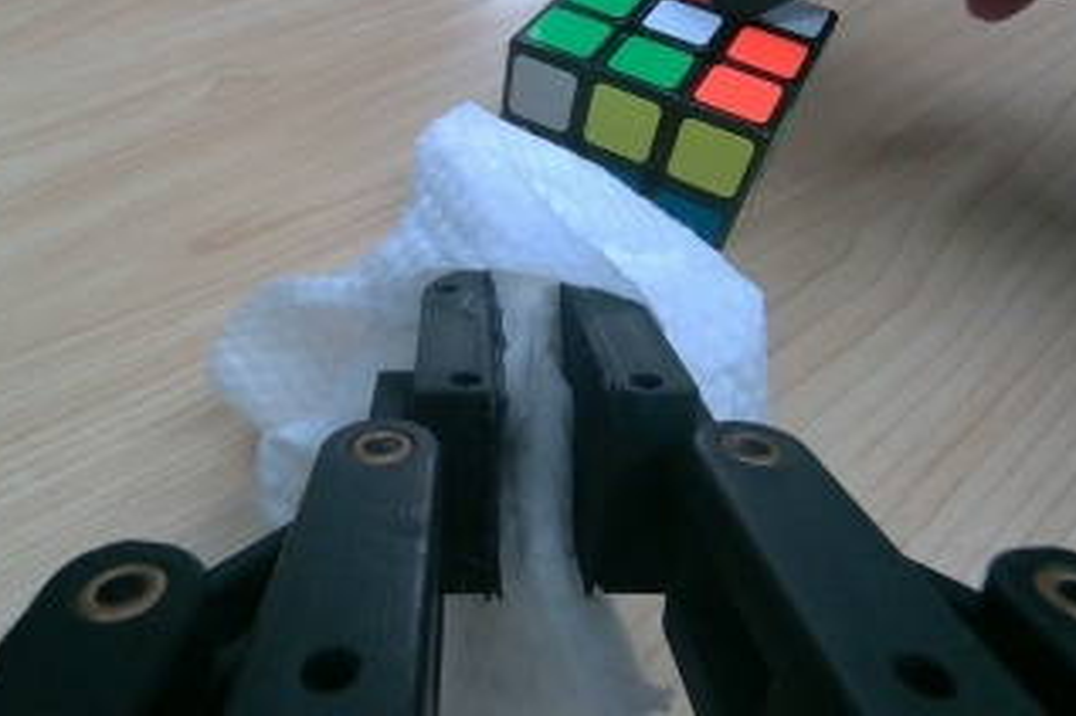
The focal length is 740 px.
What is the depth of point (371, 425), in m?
0.07
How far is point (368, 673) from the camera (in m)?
0.05
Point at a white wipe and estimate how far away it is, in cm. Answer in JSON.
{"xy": [517, 208], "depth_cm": 10.2}
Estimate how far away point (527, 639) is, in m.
0.08
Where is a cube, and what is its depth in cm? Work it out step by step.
Location: (653, 83)
Endpoints: (540, 13), (780, 133)
Apparent span = sqrt((780 - 540)^2 + (133 - 13)^2) = 268 px
Actual span: about 6.0 cm
Depth = focal length * actual span / apparent span = 740 * 6.0 / 268 = 16.6 cm
